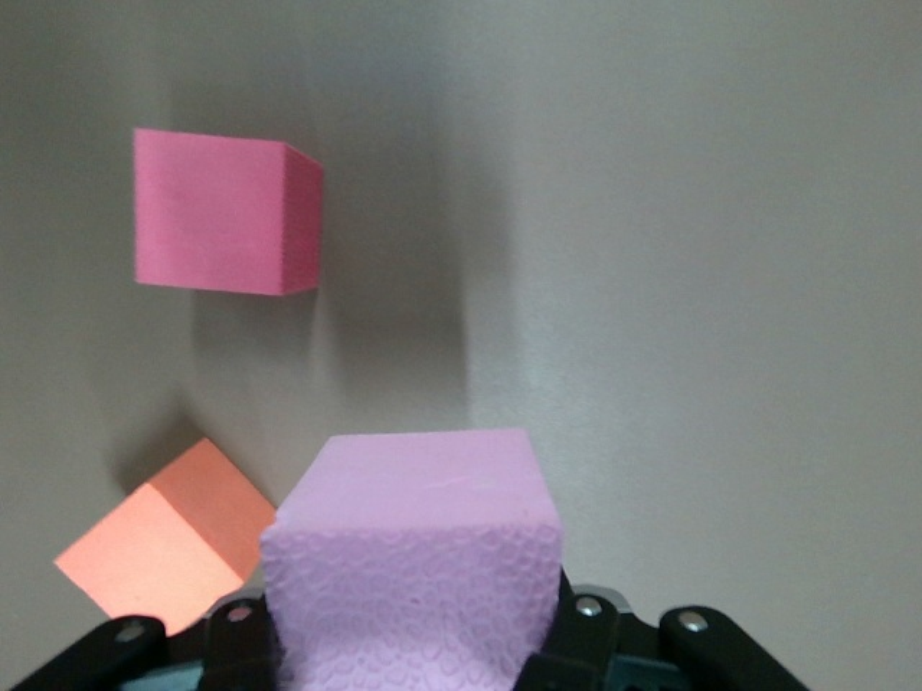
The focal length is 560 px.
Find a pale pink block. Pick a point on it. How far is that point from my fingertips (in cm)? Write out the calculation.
Where the fingertips would meet: pixel (427, 550), depth ≈ 16.4 cm
Pale pink block: pixel (411, 550), depth ≈ 11.3 cm
Forward = object depth − fingertip depth = 11.3 − 16.4 = -5.1 cm
Right of the fingertips ≈ 0.0 cm
Down from the fingertips ≈ -1.9 cm
Total distance = √(forward² + right² + down²) = √((-5.1)² + 0.0² + (-1.9)²) = 5.4 cm
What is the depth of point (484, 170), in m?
0.273
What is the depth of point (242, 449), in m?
0.294
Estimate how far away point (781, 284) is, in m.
0.283
